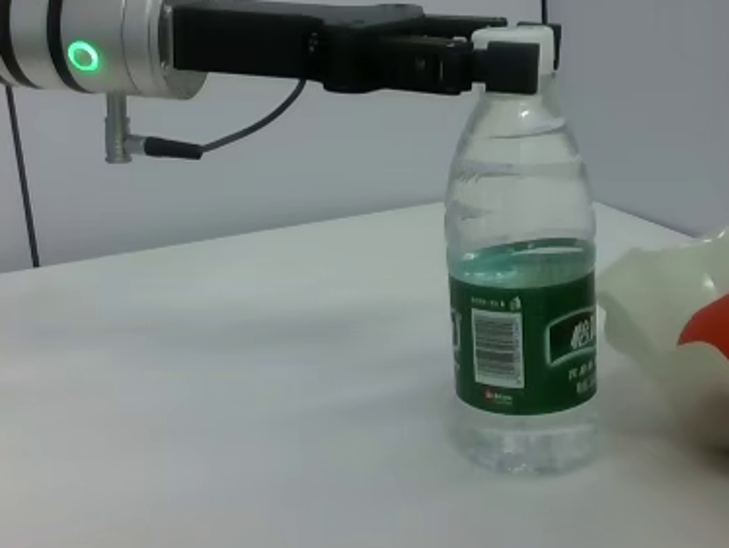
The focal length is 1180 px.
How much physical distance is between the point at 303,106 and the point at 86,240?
0.614ft

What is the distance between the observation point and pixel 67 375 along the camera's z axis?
2.050 feet

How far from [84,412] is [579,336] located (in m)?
0.247

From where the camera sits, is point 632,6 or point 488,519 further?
point 632,6

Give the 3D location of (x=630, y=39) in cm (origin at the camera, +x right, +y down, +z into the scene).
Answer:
(18.6, -16.4, 81.9)

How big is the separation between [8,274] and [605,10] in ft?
1.496

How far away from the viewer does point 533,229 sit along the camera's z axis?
0.453m

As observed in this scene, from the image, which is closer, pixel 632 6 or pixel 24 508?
pixel 24 508

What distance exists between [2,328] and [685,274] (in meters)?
0.391

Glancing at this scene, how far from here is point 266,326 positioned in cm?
67.7

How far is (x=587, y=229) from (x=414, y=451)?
12.5 centimetres

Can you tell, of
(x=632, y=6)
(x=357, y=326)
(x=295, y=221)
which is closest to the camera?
(x=357, y=326)

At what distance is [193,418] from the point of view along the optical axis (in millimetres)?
562

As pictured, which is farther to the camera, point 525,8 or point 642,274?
point 525,8

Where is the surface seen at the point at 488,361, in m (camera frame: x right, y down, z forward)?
(0.049, 0.035, 0.470)

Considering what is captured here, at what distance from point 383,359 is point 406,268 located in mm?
162

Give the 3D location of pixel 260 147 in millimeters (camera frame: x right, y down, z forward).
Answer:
(-78, -95, 884)

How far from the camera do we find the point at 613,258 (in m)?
0.763

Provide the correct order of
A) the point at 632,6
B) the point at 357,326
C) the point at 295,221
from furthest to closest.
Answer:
1. the point at 295,221
2. the point at 632,6
3. the point at 357,326

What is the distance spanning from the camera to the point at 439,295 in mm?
712

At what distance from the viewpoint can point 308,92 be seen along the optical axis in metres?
0.883

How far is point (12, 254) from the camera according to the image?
0.852 m

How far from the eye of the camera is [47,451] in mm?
536
